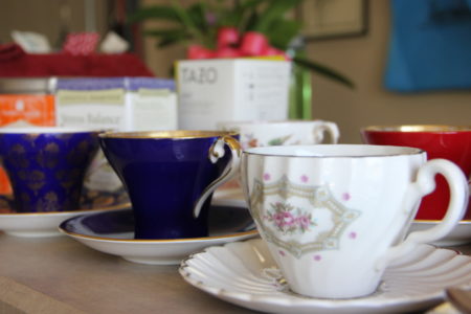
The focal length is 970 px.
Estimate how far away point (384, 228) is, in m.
0.512
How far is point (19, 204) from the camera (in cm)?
73.0
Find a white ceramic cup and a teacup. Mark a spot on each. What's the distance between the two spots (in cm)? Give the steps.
White ceramic cup: at (282, 132), depth ≈ 77.0 cm
Teacup: at (172, 177), depth ≈ 61.9 cm
Offset in the image plane ≈ 8.4 cm
Depth offset = 77.0 − 61.9 = 15.1 cm
Straight-line distance = √(offset in the image plane² + depth offset²) = √(8.4² + 15.1²) = 17.3 cm
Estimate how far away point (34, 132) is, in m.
0.693
